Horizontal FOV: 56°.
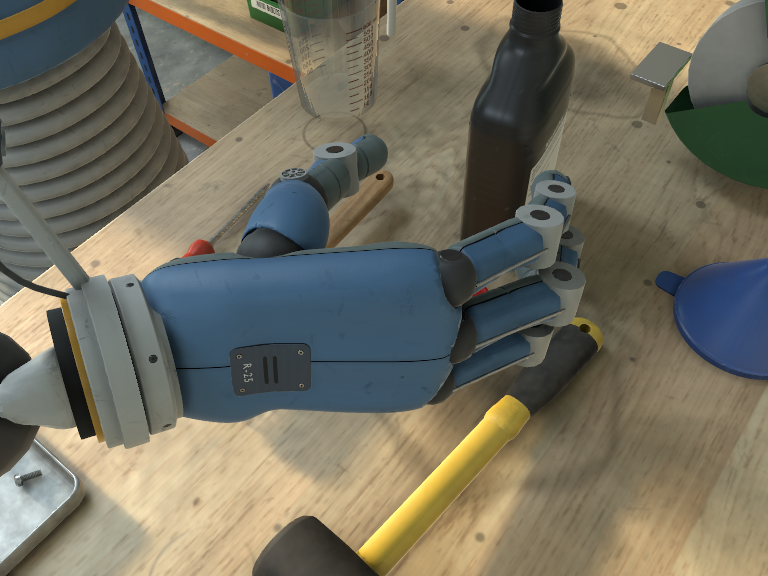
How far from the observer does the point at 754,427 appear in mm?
546

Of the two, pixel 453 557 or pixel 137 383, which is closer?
pixel 137 383

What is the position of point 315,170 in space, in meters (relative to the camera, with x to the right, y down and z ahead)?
(-0.043, -0.073, 0.453)

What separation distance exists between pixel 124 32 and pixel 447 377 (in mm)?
2433

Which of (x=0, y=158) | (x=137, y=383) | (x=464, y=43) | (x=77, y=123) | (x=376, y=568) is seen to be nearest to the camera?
(x=0, y=158)

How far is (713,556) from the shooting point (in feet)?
1.605

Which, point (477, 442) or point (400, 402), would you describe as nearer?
point (400, 402)

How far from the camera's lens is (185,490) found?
0.527m

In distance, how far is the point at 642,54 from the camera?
0.830 m

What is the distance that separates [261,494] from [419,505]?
119mm

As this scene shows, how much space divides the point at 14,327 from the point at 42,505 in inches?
6.79

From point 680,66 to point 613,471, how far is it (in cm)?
36.7

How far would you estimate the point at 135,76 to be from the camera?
116.4 centimetres

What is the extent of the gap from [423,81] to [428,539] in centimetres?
50.8

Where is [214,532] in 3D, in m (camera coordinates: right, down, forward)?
(-0.118, 0.171, 0.508)

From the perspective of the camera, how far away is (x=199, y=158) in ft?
2.438

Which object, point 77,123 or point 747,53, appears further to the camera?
point 77,123

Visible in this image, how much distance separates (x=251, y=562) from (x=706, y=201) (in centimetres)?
51.5

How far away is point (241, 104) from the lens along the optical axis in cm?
205.6

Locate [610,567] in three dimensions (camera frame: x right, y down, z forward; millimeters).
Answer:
(151, 187, 487)

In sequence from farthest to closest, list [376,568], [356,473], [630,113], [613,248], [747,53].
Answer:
[630,113], [613,248], [747,53], [356,473], [376,568]

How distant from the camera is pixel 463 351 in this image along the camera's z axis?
0.381 metres

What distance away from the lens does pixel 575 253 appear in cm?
45.0
